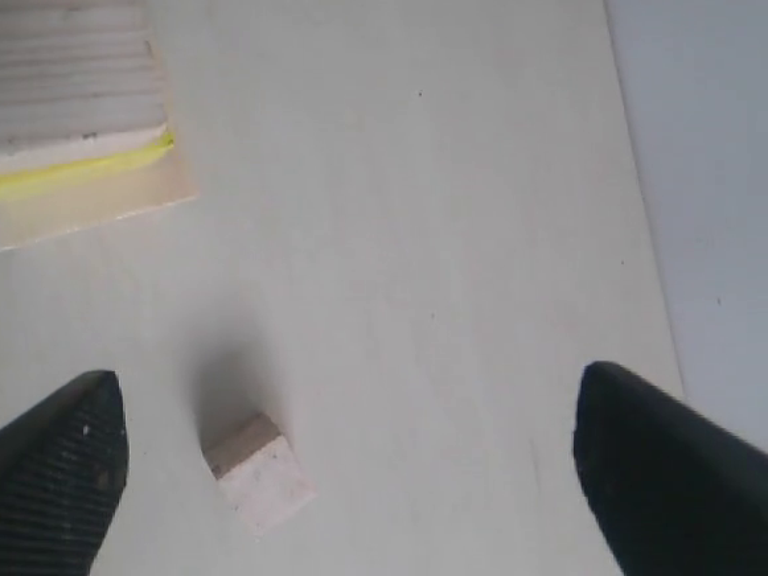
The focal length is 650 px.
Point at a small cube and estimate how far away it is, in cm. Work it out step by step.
Location: (263, 484)
Endpoints: (234, 433), (286, 518)
Size in the image = √((286 - 234)² + (518 - 433)²) = 100 px
True size ≈ 5.3 cm
Depth = focal length × true size / size in the image = 650 × 5.3 / 100 = 34.5 cm
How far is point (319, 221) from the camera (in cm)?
38.4
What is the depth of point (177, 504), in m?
0.352
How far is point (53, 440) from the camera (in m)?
0.094
